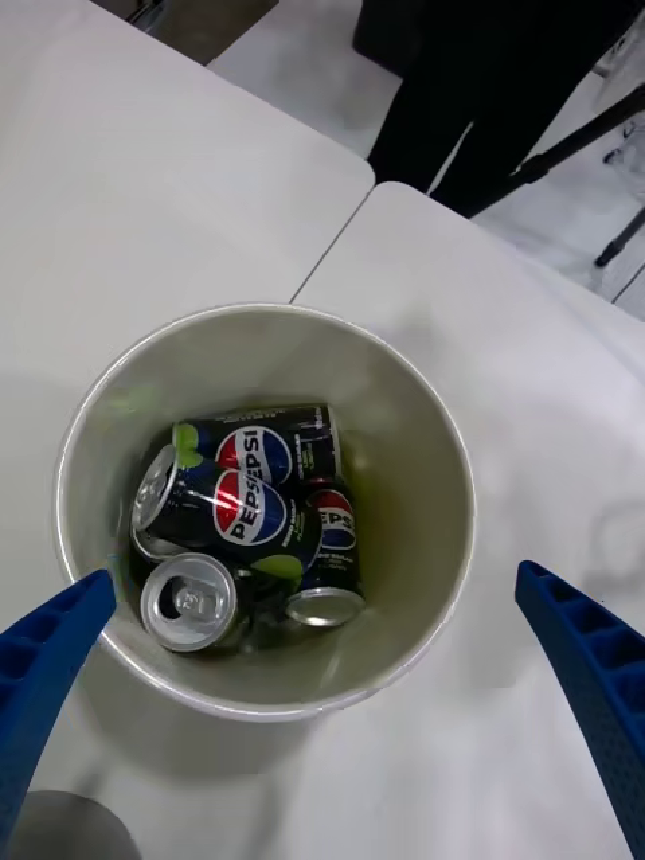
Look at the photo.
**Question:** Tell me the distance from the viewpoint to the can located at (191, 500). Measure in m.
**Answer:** About 0.289 metres

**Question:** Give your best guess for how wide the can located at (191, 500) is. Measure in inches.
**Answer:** About 1.9 inches

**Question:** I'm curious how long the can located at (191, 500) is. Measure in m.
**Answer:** About 0.111 metres

